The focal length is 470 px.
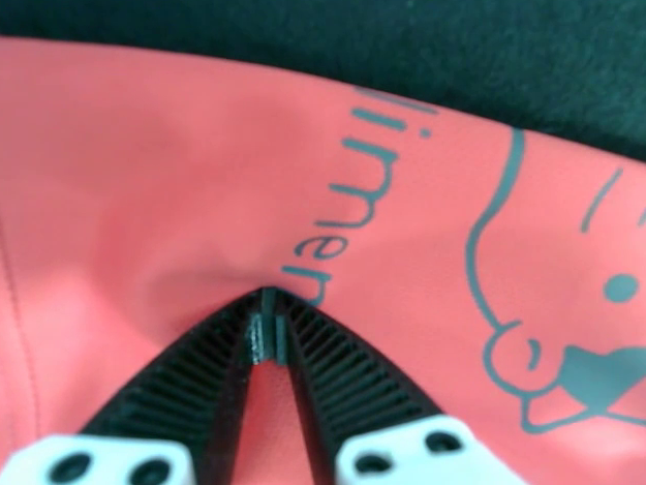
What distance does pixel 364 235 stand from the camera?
12.5cm

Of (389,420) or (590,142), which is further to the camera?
(590,142)

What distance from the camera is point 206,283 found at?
0.125 meters

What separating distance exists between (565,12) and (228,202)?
90 millimetres

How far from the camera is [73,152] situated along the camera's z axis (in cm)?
11.1

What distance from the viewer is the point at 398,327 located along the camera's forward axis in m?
0.133

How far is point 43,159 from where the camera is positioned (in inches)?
4.37

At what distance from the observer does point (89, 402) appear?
0.124 m

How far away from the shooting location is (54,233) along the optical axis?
115 mm

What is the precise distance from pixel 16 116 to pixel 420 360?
0.393ft

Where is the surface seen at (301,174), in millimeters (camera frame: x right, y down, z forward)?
(-6, -17, 119)

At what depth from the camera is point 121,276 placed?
0.397 feet

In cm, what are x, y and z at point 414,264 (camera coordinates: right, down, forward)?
(2.5, 0.6, 13.0)

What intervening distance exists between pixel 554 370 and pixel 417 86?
3.56 inches

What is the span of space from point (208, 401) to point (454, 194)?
7.8 centimetres

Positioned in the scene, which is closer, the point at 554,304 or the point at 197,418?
the point at 197,418
